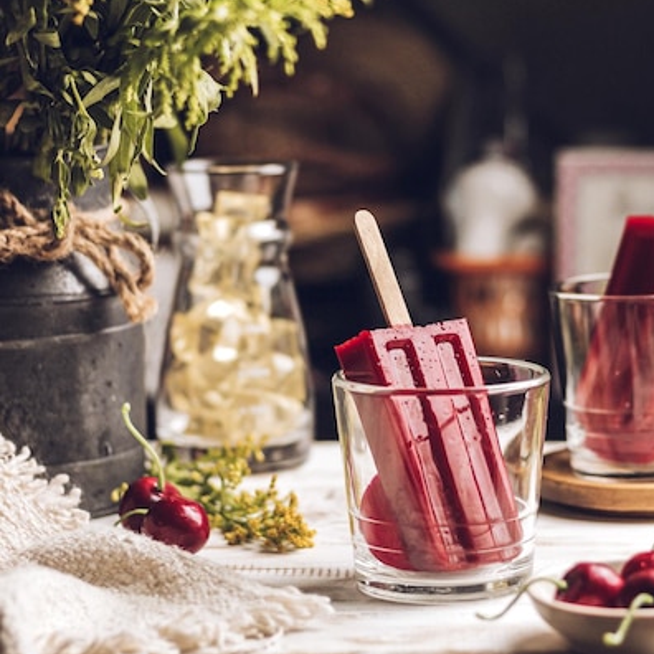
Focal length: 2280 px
How far is it from the cherry at x=161, y=504 over to the wooden popsicle stick at x=382, y=270, in cm? -> 13.1 cm
How far is the round wooden serving board at x=644, y=489 from the glass tumbler with popsicles at x=436, y=453, in cm? -> 14.5 cm
Give the depth of the glass tumbler with popsicles at x=436, y=453 relative to the camera. (in cm) -> 87.6 cm
Can you tell if the wooden popsicle stick at x=382, y=270 is closer to the camera than the small white ceramic bowl at x=646, y=621? Reply YES or NO. -> NO
